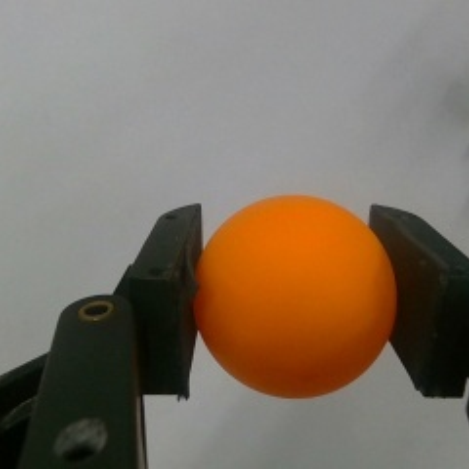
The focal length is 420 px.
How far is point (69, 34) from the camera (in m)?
0.29
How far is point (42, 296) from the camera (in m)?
0.22
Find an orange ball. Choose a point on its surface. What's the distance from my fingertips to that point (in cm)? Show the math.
Where the fingertips would meet: at (280, 258), depth ≈ 11.2 cm
Orange ball: at (296, 301), depth ≈ 8.0 cm
Ahead = object depth - fingertip depth = 8.0 - 11.2 = -3.2 cm
Right of the fingertips ≈ 0.0 cm
Down from the fingertips ≈ 0.6 cm
Total distance = √(ahead² + right² + down²) = √((-3.2)² + 0.0² + 0.6²) = 3.3 cm
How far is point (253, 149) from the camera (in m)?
0.28
